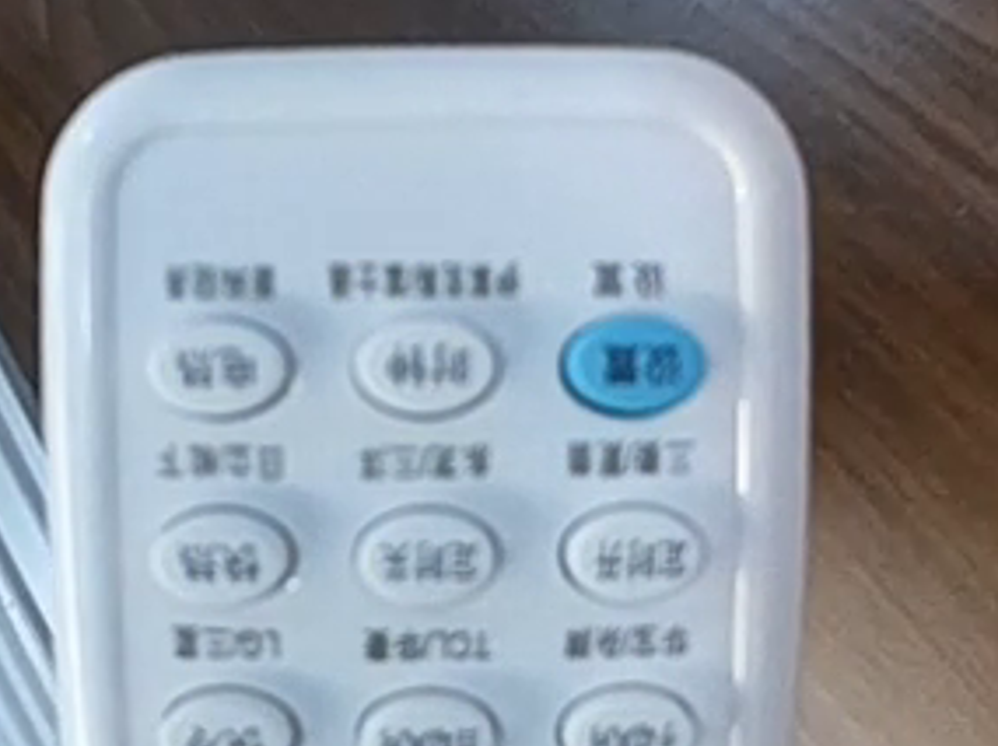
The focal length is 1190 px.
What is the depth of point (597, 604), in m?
0.070
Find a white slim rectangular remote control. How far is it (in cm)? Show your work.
Pixel: (432, 334)
Endpoints: (61, 630), (796, 630)
Span in pixels = 796 - 61 = 735 px
True span ≈ 4.7 cm
Depth = focal length · true span / span in pixels = 1190 · 4.7 / 735 = 7.6 cm
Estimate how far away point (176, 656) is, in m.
0.072
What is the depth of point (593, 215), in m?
0.072
